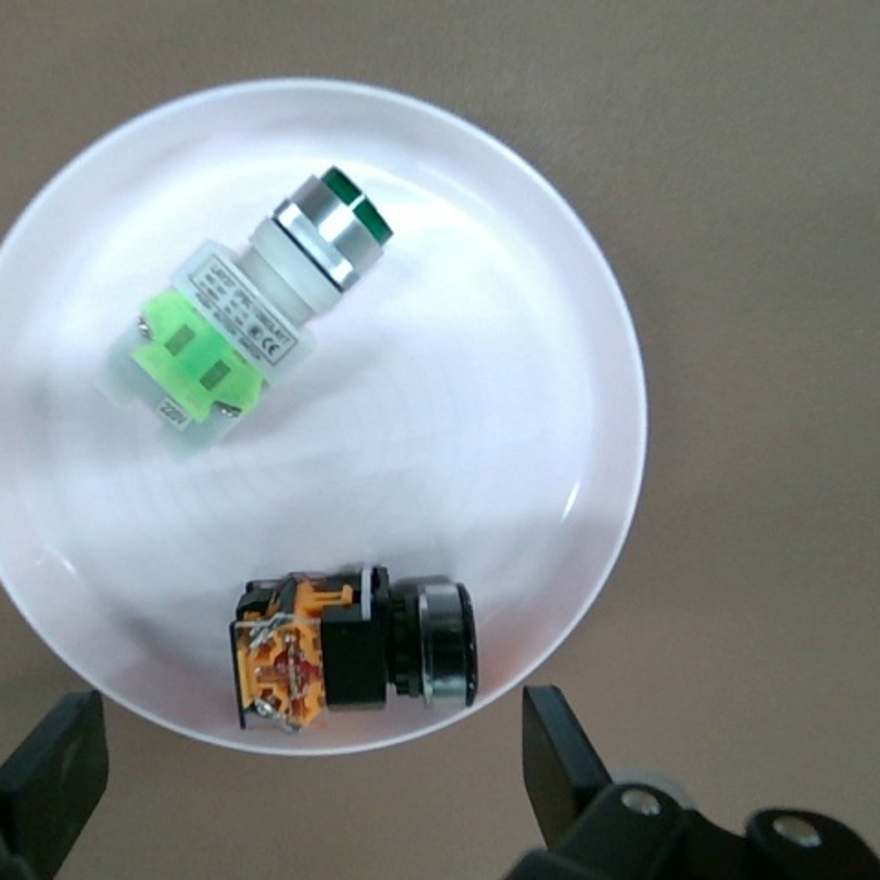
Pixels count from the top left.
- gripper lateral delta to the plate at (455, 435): Right 39 mm.
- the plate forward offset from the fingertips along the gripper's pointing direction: 52 mm.
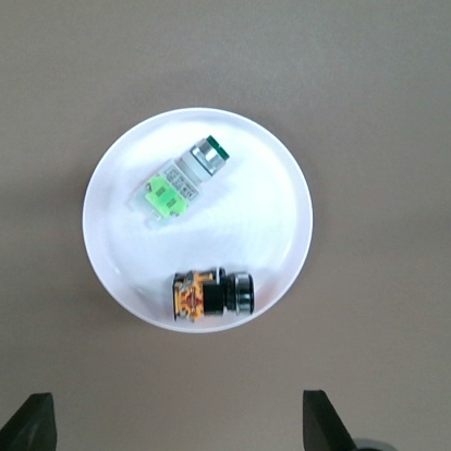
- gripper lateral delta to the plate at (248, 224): Right 49 mm.
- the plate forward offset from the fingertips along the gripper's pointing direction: 201 mm.
